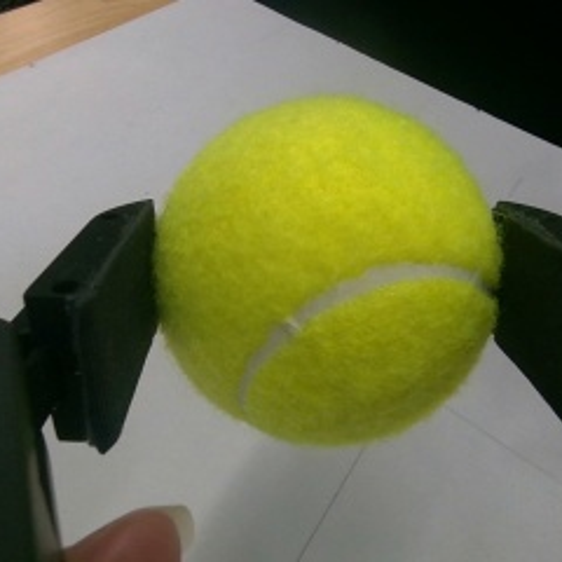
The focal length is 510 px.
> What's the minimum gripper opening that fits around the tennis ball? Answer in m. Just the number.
0.054
